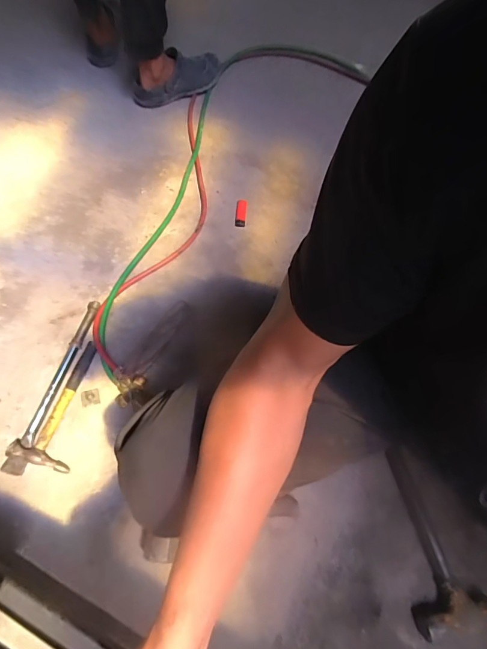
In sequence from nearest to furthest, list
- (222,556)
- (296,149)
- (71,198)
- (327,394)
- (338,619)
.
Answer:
1. (222,556)
2. (327,394)
3. (338,619)
4. (71,198)
5. (296,149)

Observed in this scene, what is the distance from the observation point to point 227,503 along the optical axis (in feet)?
1.040

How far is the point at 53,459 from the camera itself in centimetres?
69.2

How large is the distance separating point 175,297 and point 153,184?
0.339 meters

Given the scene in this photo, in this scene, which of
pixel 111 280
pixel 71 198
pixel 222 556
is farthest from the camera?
pixel 71 198

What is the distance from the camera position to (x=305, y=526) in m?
0.672

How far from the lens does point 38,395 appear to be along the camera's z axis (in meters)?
0.763

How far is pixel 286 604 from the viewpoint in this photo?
2.063 ft

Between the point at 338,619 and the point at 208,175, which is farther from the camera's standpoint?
the point at 208,175

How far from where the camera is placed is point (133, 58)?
3.344 feet

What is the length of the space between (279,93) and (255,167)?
32.4 centimetres

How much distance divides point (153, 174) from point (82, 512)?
2.616 feet

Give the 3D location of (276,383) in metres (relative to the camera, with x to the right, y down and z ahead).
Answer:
(0.030, 0.053, 0.349)

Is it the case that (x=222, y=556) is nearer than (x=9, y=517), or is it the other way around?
(x=222, y=556)

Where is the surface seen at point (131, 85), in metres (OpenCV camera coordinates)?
(-0.314, -0.668, 1.096)

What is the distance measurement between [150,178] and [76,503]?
770mm

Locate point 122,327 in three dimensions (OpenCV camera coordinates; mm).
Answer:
(-256, 7, 821)

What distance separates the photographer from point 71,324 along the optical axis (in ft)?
2.690

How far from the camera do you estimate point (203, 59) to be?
1.135 meters

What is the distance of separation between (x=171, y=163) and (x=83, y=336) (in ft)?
1.734

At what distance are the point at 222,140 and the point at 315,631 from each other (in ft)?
3.589

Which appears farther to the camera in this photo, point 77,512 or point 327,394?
point 77,512

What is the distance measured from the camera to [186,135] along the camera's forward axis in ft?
3.515
